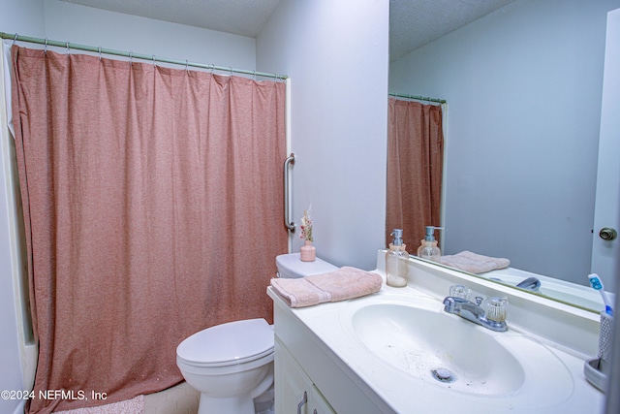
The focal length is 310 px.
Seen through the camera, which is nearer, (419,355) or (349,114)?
(419,355)

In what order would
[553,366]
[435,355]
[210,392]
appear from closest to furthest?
1. [553,366]
2. [435,355]
3. [210,392]

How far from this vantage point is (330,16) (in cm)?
151

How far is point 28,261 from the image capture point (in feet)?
5.13

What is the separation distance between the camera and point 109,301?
172cm

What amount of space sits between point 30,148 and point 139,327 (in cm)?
110

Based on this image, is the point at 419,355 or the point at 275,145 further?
the point at 275,145

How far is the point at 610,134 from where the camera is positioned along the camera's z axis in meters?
0.68

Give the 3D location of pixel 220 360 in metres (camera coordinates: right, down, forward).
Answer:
(-0.39, 0.67, 1.34)

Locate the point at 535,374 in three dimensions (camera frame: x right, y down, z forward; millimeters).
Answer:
(457, 340, 619)

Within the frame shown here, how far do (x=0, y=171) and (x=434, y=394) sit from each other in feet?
6.50

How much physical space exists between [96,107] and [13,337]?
1.24m

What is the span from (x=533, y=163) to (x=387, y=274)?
59cm

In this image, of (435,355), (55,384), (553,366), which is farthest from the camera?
(55,384)

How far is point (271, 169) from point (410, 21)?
1.18 meters

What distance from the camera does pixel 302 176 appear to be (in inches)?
76.2

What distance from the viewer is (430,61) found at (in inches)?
44.9

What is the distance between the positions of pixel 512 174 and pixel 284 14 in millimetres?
1870

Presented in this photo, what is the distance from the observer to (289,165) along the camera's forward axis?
2096 millimetres

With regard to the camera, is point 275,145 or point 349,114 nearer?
point 349,114

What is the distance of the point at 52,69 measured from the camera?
5.13 feet

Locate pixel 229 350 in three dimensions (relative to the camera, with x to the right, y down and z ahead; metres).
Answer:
(-0.38, 0.67, 1.42)

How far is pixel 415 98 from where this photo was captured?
121 centimetres
